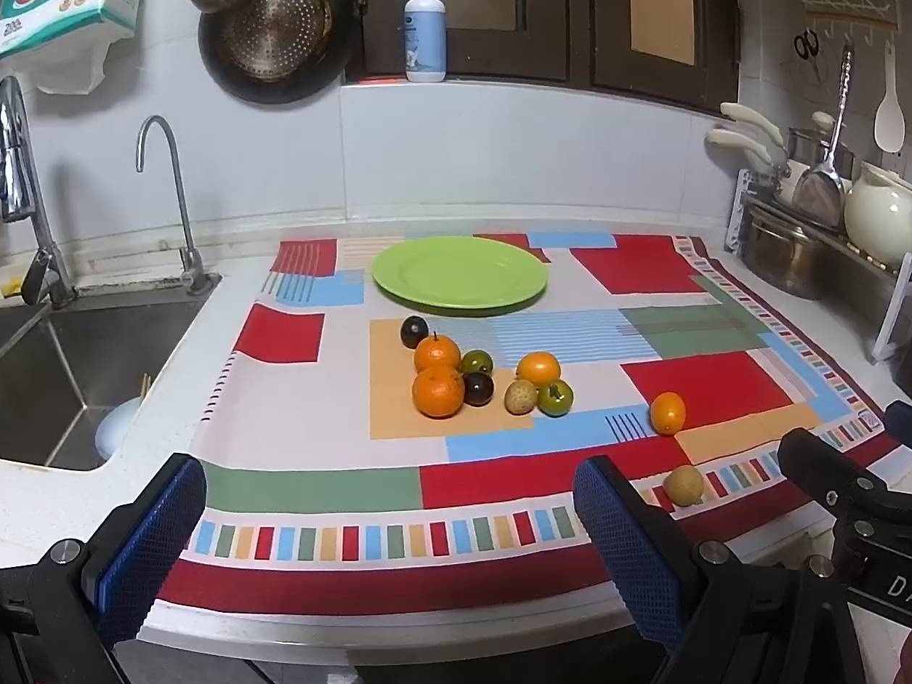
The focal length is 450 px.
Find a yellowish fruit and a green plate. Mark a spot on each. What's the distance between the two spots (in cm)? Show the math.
Yellowish fruit: at (683, 485), depth ≈ 23.8 cm
Green plate: at (429, 272), depth ≈ 57.1 cm
Offset in the image plane ≈ 23.0 cm
Depth offset = 57.1 - 23.8 = 33.3 cm
Straight-line distance = sqrt(offset in the image plane^2 + depth offset^2) = sqrt(23.0^2 + 33.3^2) = 40.5 cm
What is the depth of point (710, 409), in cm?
32.2
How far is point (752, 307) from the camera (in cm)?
48.1
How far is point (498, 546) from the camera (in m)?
0.239
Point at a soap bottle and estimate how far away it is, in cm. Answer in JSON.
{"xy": [424, 19], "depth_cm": 51.0}
